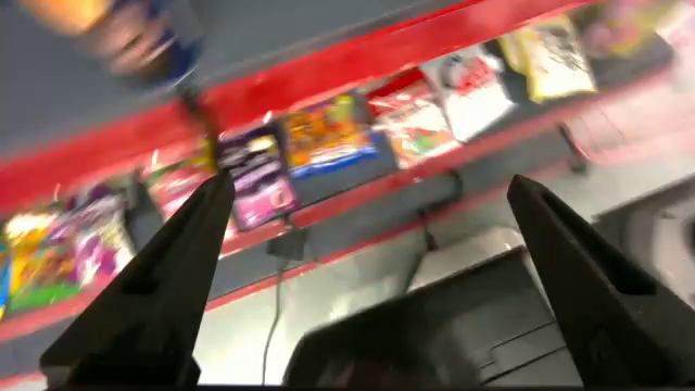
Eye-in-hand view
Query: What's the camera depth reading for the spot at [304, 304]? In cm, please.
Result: roughly 111.6 centimetres
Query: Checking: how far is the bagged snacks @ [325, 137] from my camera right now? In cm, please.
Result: roughly 66.8 centimetres
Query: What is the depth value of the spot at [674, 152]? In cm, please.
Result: roughly 123.1 centimetres
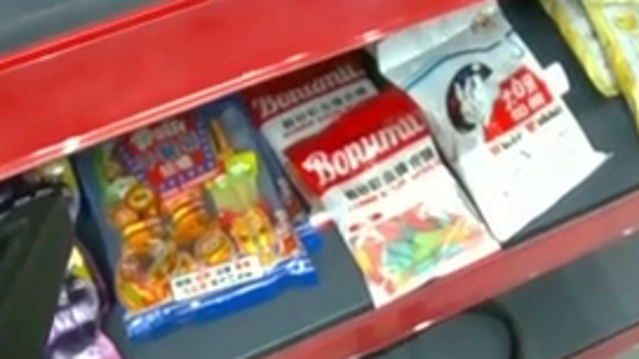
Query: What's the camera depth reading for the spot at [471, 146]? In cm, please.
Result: roughly 70.5 centimetres
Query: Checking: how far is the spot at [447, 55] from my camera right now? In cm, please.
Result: roughly 73.4 centimetres
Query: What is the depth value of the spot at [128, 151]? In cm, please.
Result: roughly 68.7 centimetres
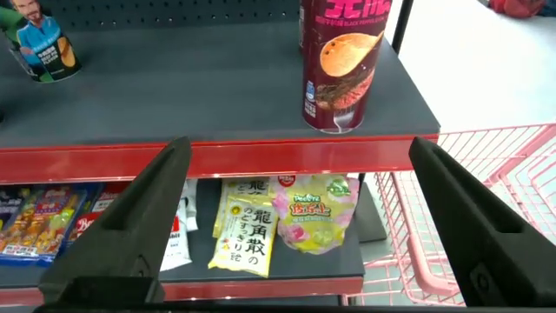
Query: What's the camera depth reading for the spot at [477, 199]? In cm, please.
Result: roughly 9.5 centimetres
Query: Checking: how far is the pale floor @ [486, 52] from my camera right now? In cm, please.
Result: roughly 226.4 centimetres
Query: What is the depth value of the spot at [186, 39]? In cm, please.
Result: roughly 46.5 centimetres
